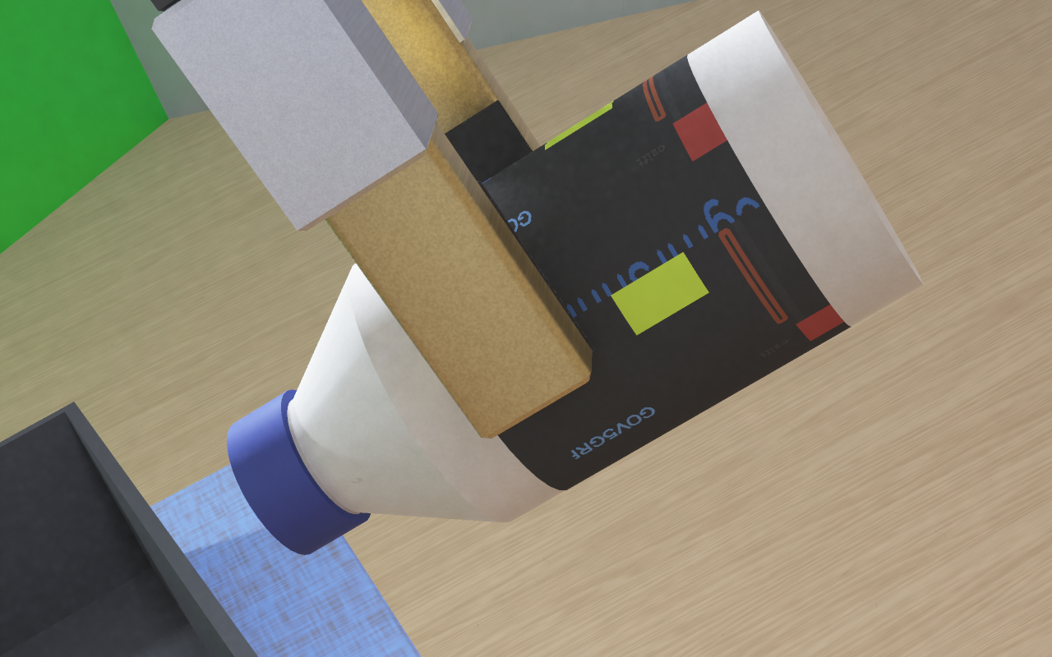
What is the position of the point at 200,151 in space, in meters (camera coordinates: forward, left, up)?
(4.706, 0.847, 0.460)

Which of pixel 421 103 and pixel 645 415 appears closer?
pixel 421 103

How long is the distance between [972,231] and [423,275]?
8.186ft

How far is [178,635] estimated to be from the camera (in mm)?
1034

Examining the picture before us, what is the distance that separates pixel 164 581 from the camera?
3.435 ft

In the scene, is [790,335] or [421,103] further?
[790,335]

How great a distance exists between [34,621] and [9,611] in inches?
0.65

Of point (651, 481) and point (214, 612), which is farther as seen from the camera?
point (651, 481)

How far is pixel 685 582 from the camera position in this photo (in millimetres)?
2175

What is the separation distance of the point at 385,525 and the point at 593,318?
2293mm

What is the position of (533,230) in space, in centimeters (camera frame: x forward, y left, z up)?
(31.7, -0.1, 1.7)

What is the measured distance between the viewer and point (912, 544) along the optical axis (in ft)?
6.79

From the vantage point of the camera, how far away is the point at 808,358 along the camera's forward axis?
2.54m

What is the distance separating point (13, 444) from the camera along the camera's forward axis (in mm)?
1066

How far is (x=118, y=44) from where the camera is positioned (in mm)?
4996

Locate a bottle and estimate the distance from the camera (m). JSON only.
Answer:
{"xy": [652, 265], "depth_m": 0.310}

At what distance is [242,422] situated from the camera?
353 mm

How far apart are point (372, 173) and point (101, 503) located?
86.1cm
